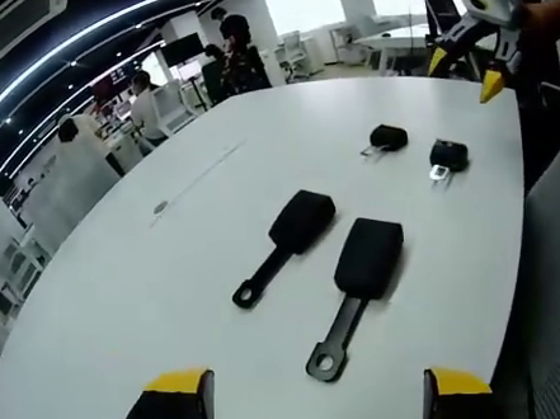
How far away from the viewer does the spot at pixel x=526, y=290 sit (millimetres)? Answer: 173 millimetres
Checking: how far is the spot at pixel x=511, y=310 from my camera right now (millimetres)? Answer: 153 millimetres
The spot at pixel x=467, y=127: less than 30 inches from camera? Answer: Yep
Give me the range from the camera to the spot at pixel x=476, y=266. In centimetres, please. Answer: 19.7 centimetres
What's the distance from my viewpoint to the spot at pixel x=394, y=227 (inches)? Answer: 9.2 inches
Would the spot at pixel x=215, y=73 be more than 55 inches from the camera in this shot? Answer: Yep
